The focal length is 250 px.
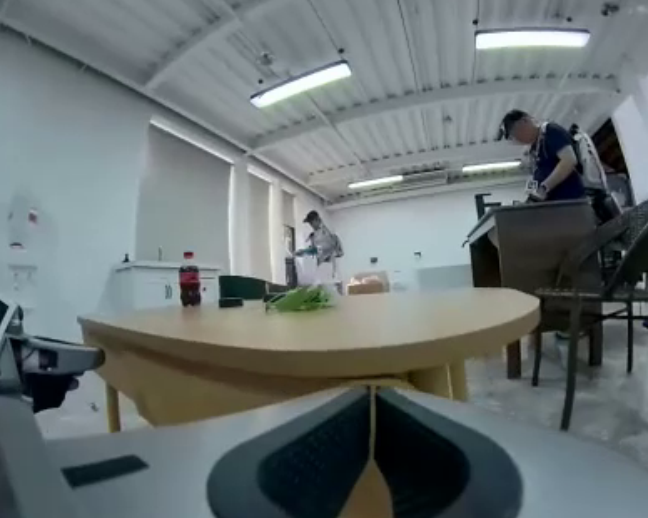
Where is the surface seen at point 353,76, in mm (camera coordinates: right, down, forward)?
(268, -2213, 2696)

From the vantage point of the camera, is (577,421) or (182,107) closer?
(577,421)

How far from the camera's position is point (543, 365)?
2.831ft

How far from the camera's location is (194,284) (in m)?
0.734

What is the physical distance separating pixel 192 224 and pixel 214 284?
41.92 inches

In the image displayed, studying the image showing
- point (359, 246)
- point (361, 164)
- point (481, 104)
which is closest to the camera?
point (481, 104)

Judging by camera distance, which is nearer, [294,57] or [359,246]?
[294,57]

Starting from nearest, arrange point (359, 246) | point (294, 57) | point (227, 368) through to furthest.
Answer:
point (227, 368), point (294, 57), point (359, 246)

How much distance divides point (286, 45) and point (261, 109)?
1.193m

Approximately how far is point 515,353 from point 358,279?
3280mm

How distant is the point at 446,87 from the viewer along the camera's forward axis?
2666 millimetres

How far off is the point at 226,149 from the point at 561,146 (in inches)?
164.69

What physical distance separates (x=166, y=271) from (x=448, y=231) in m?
4.710

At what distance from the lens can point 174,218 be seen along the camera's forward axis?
10.092 ft

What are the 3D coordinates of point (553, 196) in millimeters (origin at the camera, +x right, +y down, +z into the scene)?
(1320, -393, 1089)

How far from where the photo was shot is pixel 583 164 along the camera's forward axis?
3.272 feet

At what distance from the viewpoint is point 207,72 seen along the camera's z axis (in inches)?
101.19

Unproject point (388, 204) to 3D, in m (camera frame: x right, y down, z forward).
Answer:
(1.374, -1.201, 5.337)

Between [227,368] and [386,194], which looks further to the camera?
[386,194]

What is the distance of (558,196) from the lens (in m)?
1.061

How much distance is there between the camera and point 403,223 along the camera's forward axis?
5.156 metres

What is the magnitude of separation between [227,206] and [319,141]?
1861 millimetres

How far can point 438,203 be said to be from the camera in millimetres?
4838
